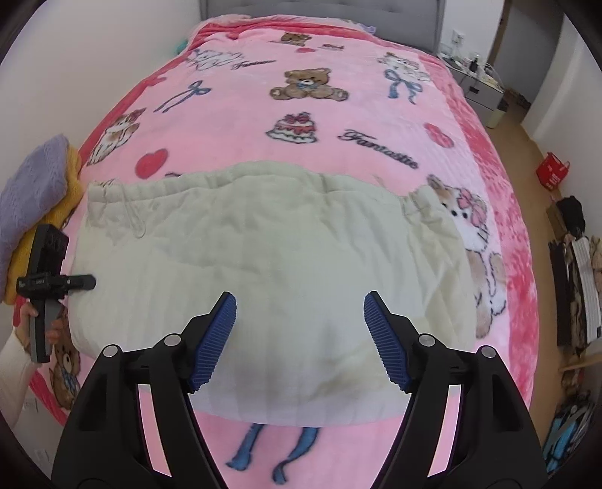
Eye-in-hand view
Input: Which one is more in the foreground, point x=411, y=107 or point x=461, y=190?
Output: Point x=461, y=190.
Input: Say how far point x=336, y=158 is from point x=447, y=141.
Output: ~30.6 cm.
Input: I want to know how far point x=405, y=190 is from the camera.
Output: ~36.5 cm.
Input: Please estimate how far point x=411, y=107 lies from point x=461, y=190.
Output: ~28.3 cm.
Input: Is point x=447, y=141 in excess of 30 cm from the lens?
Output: Yes.
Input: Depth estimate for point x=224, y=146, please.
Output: ~40.9 cm.
